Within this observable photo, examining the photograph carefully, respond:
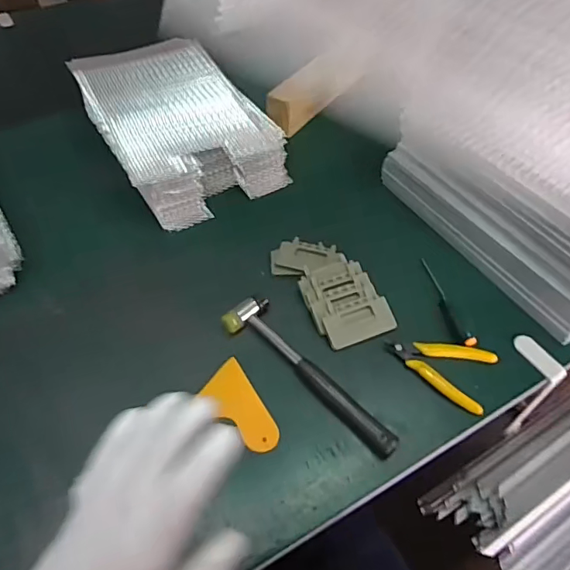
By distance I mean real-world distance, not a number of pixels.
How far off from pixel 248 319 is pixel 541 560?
0.439m

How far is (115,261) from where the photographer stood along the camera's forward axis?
2.124 ft

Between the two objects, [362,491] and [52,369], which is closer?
[362,491]

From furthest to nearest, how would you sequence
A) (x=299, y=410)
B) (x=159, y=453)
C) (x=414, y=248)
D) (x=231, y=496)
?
1. (x=414, y=248)
2. (x=299, y=410)
3. (x=231, y=496)
4. (x=159, y=453)

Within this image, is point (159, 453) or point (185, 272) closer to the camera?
point (159, 453)

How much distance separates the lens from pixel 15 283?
61.1 cm

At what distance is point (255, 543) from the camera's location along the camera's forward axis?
0.462m

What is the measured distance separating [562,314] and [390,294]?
254mm

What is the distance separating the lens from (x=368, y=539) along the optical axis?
549 millimetres

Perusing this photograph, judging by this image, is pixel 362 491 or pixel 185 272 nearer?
pixel 362 491

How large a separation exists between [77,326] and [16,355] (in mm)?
71

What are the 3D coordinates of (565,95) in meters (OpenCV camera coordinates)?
(0.112, -0.075, 0.202)

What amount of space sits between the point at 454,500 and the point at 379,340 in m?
0.249

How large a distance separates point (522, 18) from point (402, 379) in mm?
388

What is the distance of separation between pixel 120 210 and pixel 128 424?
18.57 inches

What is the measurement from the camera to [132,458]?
26.8cm

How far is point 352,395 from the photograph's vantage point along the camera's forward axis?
55.5 centimetres

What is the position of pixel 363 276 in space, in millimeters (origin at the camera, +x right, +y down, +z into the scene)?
(98, -11, 627)

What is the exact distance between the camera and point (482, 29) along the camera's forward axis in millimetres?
523

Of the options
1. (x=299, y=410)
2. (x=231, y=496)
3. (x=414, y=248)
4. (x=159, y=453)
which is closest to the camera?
(x=159, y=453)

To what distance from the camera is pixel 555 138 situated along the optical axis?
8.26 inches

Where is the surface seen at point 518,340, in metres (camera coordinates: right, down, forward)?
(0.275, 0.065, 0.595)

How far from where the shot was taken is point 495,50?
0.524 metres
